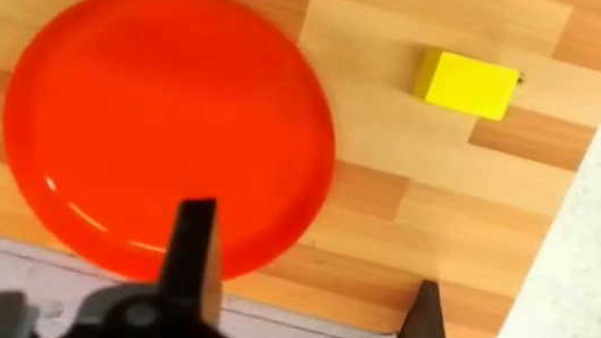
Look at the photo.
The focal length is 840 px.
<question>The yellow block — how long is it?
Options: 5.1cm | 2.6cm</question>
<answer>5.1cm</answer>
<question>Before I do anything, I need to know how wide the yellow block is.
Options: 3.0cm | 1.1cm | 1.8cm | 0.7cm</question>
<answer>3.0cm</answer>
<question>How far apart, point to point, are the yellow block near [467, 85] and the orange-red plate near [171, 121]?
Options: 16.7cm | 10.1cm</question>
<answer>16.7cm</answer>
<question>What's the camera depth reading for the yellow block?
Options: 208.1cm | 43.8cm | 95.5cm</question>
<answer>43.8cm</answer>
